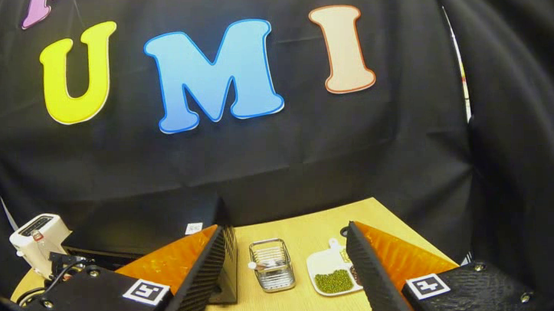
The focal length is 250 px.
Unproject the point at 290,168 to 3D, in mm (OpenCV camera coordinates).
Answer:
(37, 42, 664)

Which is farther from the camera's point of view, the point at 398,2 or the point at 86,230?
the point at 398,2

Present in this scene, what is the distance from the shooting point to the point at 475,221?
0.636 m

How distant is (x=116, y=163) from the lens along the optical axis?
1.900 feet

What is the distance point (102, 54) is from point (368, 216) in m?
0.893

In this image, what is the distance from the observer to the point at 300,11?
56.4 cm

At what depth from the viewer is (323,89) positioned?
626 mm

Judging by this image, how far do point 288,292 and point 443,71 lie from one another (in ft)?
2.608

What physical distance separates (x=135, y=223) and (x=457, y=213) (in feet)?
3.087

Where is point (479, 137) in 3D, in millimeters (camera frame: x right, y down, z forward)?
(628, -37, 569)

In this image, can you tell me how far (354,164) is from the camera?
69.0 centimetres

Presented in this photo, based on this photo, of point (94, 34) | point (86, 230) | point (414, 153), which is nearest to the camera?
point (86, 230)

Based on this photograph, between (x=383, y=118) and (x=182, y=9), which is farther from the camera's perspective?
(x=383, y=118)

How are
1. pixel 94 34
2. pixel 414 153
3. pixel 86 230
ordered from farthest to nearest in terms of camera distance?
pixel 414 153 > pixel 94 34 > pixel 86 230

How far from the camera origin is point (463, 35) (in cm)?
49.7

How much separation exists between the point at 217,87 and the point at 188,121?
4.89 inches

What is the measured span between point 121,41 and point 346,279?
2.745ft

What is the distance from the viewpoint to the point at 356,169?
0.695m

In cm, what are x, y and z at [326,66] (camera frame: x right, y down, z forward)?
(13.4, -27.1, 61.2)

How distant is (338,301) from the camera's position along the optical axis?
371mm

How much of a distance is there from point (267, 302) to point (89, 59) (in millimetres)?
800

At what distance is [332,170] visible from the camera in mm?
683

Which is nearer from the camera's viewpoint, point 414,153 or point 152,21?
point 152,21
